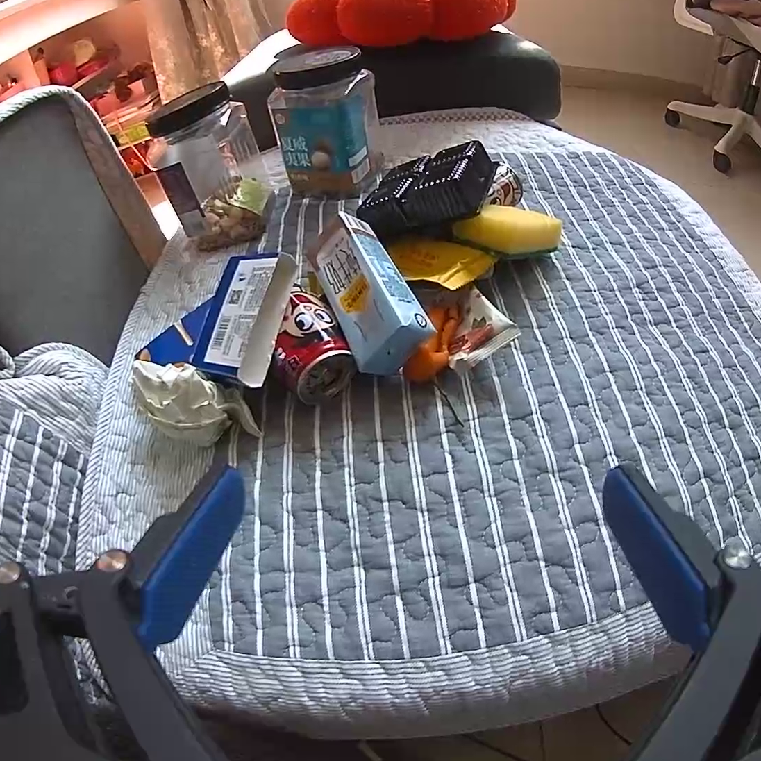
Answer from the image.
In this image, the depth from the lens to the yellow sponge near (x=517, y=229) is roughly 31.7 cm.
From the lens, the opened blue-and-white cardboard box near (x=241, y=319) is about 27.1 cm away.
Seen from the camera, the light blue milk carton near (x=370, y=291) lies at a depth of 27.9 cm.
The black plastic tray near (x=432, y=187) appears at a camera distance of 32.2 cm.
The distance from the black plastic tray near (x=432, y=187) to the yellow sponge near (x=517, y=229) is 7.4 cm.
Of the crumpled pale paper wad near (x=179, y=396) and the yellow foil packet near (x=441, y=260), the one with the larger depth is the yellow foil packet.
